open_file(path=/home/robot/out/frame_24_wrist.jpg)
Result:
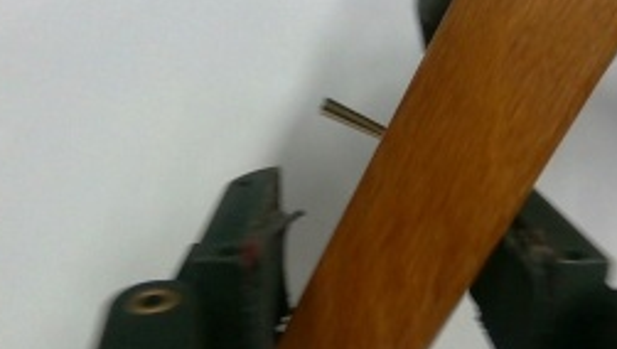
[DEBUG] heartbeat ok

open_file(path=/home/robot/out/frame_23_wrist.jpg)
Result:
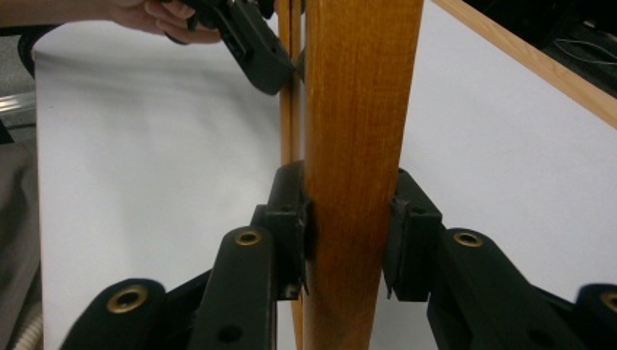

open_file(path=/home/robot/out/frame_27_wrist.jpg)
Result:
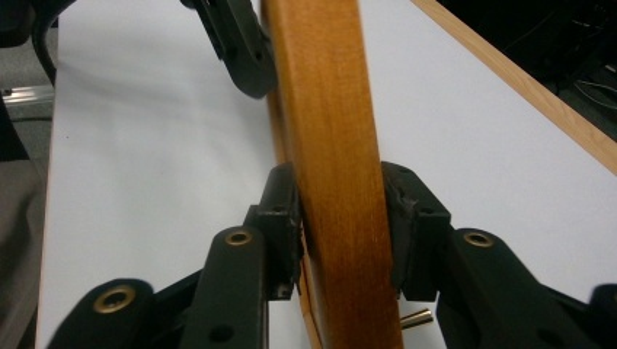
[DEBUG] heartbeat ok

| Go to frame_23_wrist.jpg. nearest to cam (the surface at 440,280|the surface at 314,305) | The surface at 440,280. |
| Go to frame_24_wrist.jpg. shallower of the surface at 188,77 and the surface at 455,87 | The surface at 455,87. |
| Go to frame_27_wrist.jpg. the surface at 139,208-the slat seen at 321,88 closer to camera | The slat seen at 321,88. |
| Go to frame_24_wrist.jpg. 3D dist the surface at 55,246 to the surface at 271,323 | 20.1 centimetres. |
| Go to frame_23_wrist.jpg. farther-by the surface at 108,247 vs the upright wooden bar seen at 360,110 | 14.3 centimetres. |
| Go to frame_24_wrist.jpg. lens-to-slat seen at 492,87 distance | 7.9 centimetres. |
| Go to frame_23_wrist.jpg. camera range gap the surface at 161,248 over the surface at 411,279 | 13.5 centimetres. |
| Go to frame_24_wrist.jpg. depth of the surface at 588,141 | 30.2 centimetres. |
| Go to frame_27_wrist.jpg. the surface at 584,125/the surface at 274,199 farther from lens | The surface at 584,125. |
